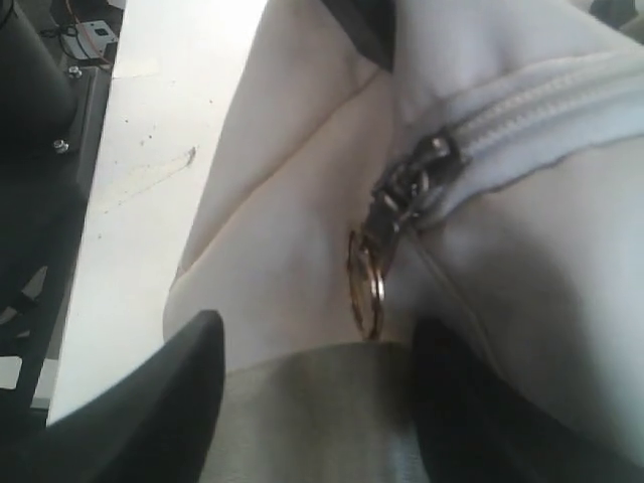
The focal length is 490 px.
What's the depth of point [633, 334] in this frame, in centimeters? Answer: 7.2 cm
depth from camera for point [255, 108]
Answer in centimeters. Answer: 13.6 cm
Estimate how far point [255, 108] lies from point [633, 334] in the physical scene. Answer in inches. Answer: 4.0 in
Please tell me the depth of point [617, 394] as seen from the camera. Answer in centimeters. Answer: 7.5 cm
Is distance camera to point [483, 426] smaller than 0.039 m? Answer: No
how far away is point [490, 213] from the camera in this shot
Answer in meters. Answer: 0.085 m
